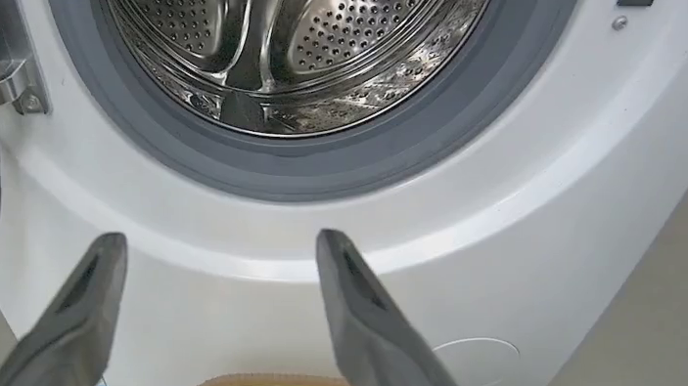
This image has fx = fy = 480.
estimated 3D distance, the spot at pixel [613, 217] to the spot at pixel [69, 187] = 17.7 inches.
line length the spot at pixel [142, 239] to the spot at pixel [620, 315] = 27.4 inches.
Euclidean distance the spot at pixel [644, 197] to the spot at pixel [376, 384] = 16.9 inches.
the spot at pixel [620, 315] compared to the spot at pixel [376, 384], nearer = The spot at pixel [376, 384].
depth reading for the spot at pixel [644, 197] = 17.1 inches.
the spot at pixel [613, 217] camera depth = 17.4 inches.
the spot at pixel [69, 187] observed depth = 14.2 inches.
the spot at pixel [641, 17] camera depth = 14.1 inches.
